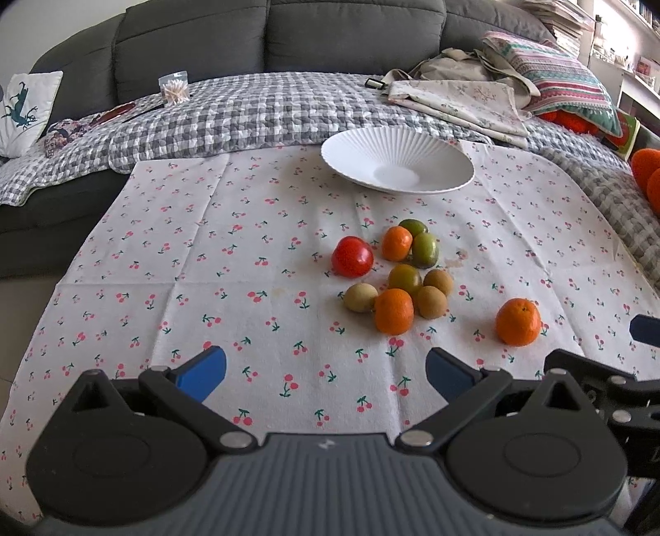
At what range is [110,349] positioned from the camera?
0.747 feet

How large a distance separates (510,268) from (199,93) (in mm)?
797

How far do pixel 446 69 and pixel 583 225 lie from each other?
57.0 cm

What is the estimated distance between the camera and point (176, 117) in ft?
1.541

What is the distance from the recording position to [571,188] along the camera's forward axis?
377mm

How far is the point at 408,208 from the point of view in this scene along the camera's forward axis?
14.40 inches

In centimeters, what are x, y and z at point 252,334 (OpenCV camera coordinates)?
(-6.0, 4.7, 24.5)

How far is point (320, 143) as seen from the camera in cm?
48.0

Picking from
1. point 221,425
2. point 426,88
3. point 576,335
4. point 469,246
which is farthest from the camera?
point 426,88

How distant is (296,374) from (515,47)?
3.050 ft

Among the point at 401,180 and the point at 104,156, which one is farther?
the point at 104,156

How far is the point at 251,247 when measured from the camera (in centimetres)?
31.9

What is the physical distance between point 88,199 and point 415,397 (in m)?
0.659

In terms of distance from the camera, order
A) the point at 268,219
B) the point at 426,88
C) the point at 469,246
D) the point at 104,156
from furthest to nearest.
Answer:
1. the point at 426,88
2. the point at 104,156
3. the point at 268,219
4. the point at 469,246

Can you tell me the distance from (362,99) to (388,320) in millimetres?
486

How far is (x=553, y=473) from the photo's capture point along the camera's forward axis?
0.127 feet

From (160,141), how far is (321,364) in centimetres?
48.7

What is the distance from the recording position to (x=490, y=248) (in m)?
0.309

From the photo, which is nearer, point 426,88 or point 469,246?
point 469,246

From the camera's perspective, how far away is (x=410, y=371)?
21.8cm

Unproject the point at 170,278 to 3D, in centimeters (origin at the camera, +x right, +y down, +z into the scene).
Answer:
(-15.9, 0.2, 28.7)

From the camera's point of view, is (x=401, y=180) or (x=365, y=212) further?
(x=401, y=180)

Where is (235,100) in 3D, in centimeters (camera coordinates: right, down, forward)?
(-17.2, -33.6, 49.9)
